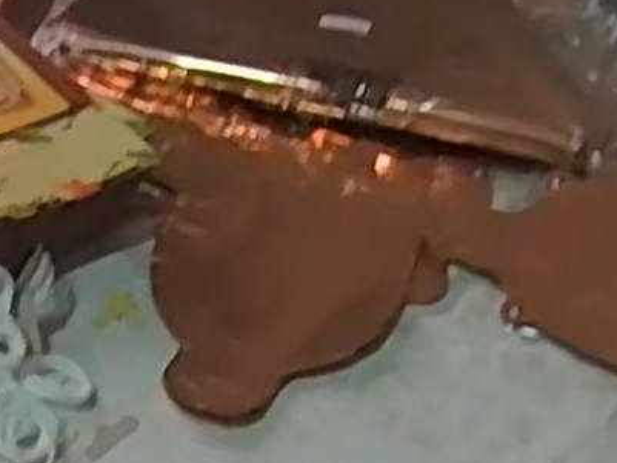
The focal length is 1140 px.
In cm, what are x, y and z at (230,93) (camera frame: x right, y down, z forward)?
(-4.4, -7.7, 63.7)

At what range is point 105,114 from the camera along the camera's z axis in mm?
528

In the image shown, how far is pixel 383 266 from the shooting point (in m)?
0.549

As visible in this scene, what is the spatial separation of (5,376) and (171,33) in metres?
0.291

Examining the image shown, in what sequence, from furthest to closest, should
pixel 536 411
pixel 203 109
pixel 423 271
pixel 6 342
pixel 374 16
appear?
pixel 374 16
pixel 203 109
pixel 423 271
pixel 536 411
pixel 6 342

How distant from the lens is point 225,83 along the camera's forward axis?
63.4 cm

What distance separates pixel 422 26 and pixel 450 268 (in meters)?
0.202

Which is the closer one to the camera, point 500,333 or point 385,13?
point 500,333

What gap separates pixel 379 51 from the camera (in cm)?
67.2

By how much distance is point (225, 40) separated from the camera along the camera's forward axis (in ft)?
2.197

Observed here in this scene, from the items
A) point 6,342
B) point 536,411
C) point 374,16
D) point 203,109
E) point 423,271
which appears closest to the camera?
point 6,342

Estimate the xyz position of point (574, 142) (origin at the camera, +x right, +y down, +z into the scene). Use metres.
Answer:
(0.136, -0.046, 0.609)

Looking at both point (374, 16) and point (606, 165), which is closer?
point (606, 165)

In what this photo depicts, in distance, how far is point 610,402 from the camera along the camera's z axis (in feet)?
1.679

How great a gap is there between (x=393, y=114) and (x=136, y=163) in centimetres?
17.3

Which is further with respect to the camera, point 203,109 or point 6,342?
point 203,109

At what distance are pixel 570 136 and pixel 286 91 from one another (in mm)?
151

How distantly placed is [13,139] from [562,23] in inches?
14.45

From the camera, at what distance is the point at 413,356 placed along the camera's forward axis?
1.681 feet

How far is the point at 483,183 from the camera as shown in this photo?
2.006 ft

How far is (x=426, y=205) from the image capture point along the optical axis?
0.594m

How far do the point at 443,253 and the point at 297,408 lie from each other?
131 mm

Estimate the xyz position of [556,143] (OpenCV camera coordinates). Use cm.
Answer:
(12.8, -4.5, 61.3)
